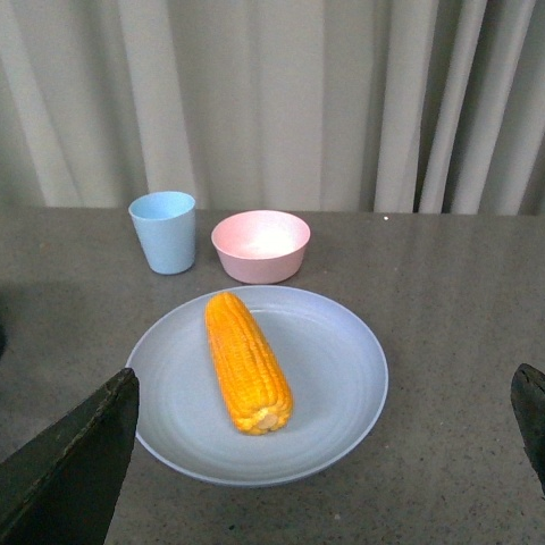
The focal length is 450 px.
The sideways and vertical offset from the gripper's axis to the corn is 3.3 cm left and 17.6 cm down.
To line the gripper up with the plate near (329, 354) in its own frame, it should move 3.2 cm right and 21.0 cm down.
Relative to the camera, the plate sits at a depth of 43.2 cm.
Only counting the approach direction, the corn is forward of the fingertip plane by 18.3 cm.
